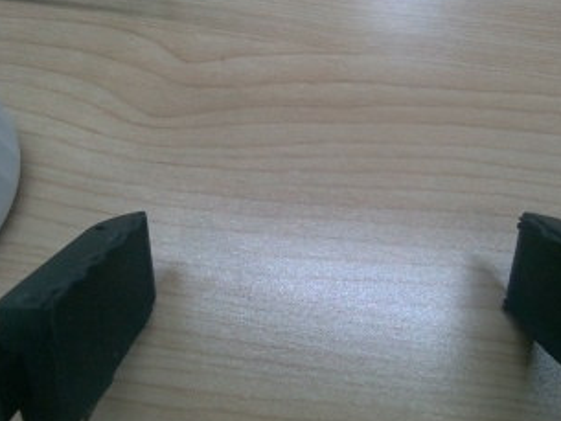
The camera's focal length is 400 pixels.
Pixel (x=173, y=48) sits 14 cm from the camera.
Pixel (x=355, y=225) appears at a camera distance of 11 cm.
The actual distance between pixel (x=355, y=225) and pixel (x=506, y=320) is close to 4 cm.
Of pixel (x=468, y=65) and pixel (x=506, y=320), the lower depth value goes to pixel (x=506, y=320).
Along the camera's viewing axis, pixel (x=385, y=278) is 10 cm out.
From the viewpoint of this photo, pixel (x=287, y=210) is 11 cm away.
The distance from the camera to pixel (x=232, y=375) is 9 cm.
